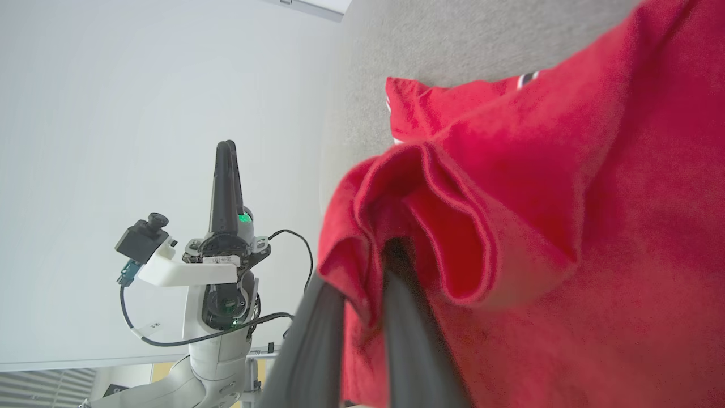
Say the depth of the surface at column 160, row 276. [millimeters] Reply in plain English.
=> From where the picture was taken, the surface at column 160, row 276 is about 233 millimeters away.
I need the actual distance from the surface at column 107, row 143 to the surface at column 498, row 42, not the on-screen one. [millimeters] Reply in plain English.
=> The estimated distance from the surface at column 498, row 42 to the surface at column 107, row 143 is 871 millimeters.
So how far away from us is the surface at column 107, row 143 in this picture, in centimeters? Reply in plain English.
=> From the viewpoint of this photo, the surface at column 107, row 143 is 66.6 centimeters away.
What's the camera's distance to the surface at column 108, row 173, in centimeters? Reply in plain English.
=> The z-distance from the camera to the surface at column 108, row 173 is 67.0 centimeters.
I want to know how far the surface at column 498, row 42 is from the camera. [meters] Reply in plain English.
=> Relative to the camera, the surface at column 498, row 42 sits at a depth of 0.186 meters.
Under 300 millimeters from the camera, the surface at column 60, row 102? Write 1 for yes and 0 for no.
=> 0
